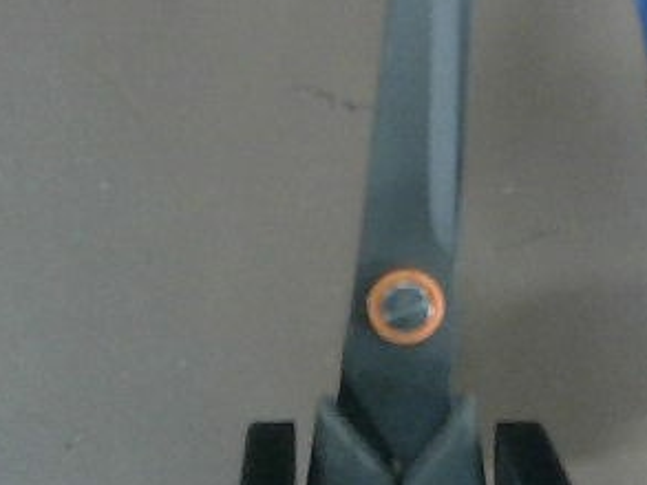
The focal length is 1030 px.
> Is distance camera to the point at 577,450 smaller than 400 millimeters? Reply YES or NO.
YES
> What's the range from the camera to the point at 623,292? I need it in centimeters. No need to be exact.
17
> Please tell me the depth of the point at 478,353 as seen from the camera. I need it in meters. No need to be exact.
0.17
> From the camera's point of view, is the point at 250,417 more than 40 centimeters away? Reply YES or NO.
NO
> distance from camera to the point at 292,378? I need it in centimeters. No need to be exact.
18
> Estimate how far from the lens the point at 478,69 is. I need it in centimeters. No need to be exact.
16
